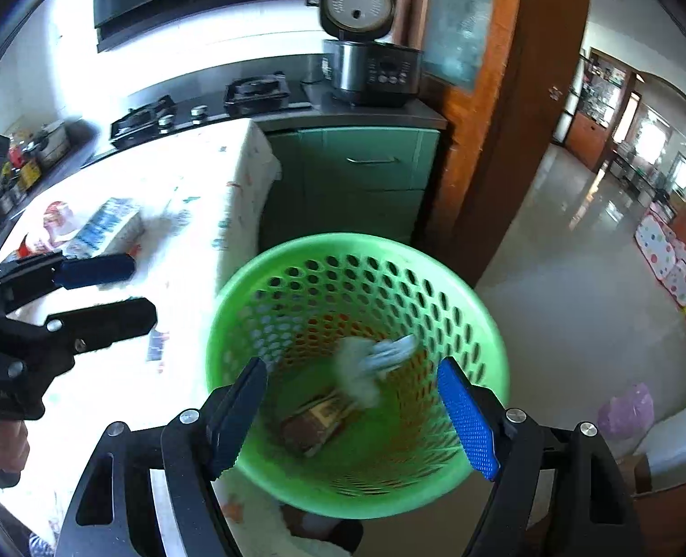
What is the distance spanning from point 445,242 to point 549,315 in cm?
86.3

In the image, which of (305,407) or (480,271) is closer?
(305,407)

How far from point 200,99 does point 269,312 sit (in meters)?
0.981

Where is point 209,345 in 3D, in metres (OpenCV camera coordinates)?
(-0.106, 0.052, 0.197)

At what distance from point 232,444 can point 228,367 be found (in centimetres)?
15.2

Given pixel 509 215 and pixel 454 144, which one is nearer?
pixel 454 144

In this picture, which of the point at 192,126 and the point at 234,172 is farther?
the point at 192,126

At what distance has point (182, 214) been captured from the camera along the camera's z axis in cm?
30.8

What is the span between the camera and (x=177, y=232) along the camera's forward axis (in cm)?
28.8

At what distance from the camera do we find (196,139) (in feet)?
1.553

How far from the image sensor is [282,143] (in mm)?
633

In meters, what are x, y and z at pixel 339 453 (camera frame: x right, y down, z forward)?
(-0.006, 0.232, 0.318)

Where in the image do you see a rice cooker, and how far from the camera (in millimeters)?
(369, 67), 548 millimeters

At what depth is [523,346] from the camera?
105.8 centimetres

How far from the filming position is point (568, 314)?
1.175 meters

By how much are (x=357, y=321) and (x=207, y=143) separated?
0.439 metres

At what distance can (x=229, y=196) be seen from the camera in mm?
333

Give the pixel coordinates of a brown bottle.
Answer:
(317, 422)

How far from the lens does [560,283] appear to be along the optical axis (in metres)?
1.314
